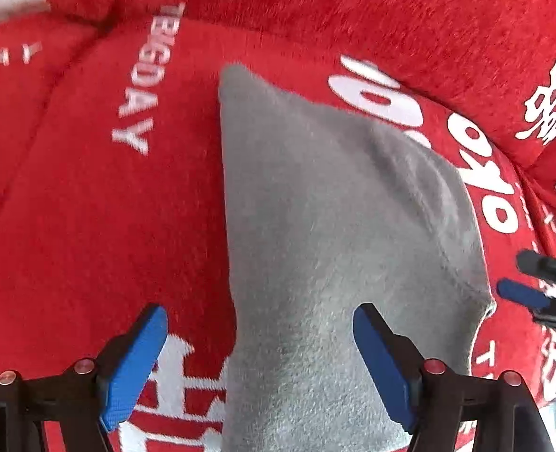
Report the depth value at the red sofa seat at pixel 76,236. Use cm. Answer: 17.3 centimeters
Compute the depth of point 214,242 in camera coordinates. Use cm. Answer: 19.7 centimeters
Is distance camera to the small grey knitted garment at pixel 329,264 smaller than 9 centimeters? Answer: no
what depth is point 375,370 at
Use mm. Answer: 89 millimeters
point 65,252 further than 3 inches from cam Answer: yes
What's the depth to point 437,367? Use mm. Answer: 71 millimeters
